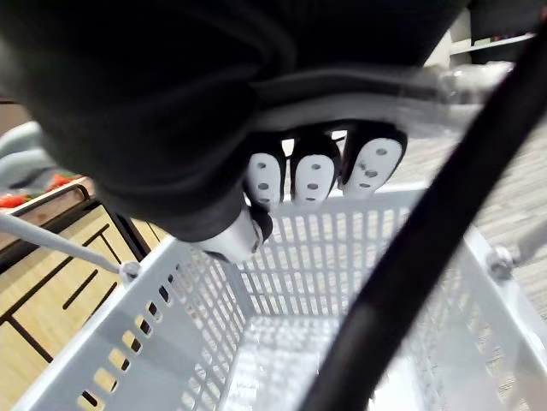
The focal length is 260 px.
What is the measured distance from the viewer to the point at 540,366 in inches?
3.82

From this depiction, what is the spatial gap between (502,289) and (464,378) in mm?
74

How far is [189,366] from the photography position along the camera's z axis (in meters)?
0.250

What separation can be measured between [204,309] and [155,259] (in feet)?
0.309

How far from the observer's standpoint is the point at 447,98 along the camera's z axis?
6.5 cm

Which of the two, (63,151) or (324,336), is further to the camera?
(324,336)

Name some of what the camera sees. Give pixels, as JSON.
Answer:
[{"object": "mesh walls", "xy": [342, 248]}]

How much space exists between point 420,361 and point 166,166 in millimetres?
293

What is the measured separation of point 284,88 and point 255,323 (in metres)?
0.362

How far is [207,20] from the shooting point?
0.047 m

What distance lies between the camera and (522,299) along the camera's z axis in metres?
0.117

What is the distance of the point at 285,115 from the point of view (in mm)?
74

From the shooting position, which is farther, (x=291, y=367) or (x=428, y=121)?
(x=291, y=367)

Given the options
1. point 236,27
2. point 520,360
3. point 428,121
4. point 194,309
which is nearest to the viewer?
point 236,27

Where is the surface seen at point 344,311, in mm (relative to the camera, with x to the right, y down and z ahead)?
(103, 128, 346)

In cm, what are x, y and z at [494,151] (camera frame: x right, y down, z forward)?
(4.2, -1.2, 4.7)

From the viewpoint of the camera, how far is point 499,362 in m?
0.124

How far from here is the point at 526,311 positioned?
0.371ft
